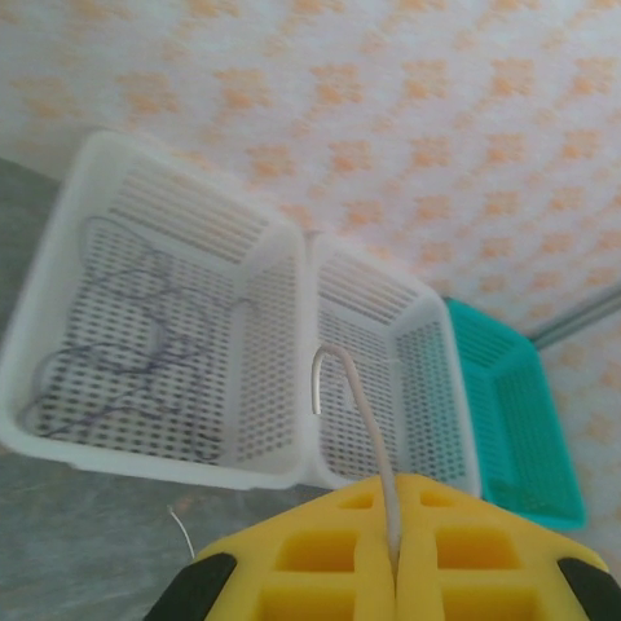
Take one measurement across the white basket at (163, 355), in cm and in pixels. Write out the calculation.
Physical size ≈ 52.8 cm
Edge pixels: (28, 278), (472, 447)
Size in pixels = √((472 − 28)² + (447 − 278)²) = 475 px
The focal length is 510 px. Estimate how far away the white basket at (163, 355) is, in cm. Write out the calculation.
Distance = focal length × physical size / size in pixels = 510 × 52.8 / 475 = 56.7 cm
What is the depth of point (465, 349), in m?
0.943
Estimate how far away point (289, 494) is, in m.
0.580
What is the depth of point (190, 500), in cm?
50.1
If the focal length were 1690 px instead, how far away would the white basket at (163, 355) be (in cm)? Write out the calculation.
Distance = focal length × physical size / size in pixels = 1690 × 52.8 / 475 = 187.9 cm
